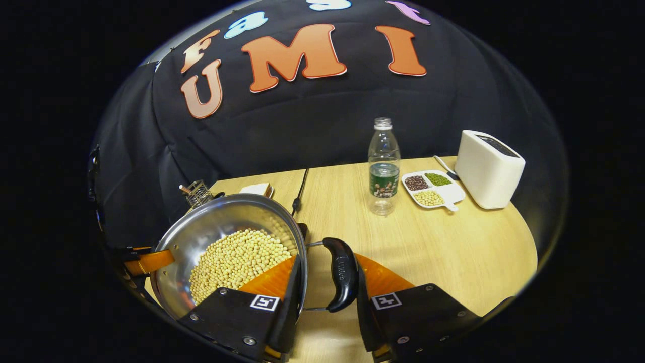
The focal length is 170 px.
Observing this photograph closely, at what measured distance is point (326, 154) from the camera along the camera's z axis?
0.61 metres

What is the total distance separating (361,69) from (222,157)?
0.69 metres

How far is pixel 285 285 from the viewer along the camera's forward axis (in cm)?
8.6

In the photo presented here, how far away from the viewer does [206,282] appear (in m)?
0.14

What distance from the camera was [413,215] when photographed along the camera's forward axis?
1.022 ft

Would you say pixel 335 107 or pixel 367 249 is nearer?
pixel 367 249

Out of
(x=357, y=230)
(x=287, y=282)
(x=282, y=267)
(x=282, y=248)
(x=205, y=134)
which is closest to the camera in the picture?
(x=287, y=282)

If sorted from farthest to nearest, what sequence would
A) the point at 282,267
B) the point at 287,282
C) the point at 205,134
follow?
the point at 205,134 → the point at 282,267 → the point at 287,282

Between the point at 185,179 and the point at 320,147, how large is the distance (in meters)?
0.82

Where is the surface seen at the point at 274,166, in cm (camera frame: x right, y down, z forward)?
(-20.1, -9.0, 64.4)

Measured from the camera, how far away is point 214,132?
1.774 feet

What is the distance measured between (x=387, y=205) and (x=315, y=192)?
218 mm

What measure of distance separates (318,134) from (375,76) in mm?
327

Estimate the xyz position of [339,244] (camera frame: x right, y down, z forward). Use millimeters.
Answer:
(13, 54, 123)

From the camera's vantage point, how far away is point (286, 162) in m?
0.63

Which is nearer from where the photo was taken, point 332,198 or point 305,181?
point 332,198

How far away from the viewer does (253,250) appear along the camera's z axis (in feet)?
0.65

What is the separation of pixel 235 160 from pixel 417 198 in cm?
69.3

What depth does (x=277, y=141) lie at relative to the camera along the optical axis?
0.58 metres

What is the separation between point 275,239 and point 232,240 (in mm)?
84

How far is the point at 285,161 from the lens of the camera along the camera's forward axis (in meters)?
0.63

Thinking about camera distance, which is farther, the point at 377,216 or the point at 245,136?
the point at 245,136

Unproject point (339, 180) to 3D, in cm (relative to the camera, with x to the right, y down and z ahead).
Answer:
(5.2, -1.8, 50.0)
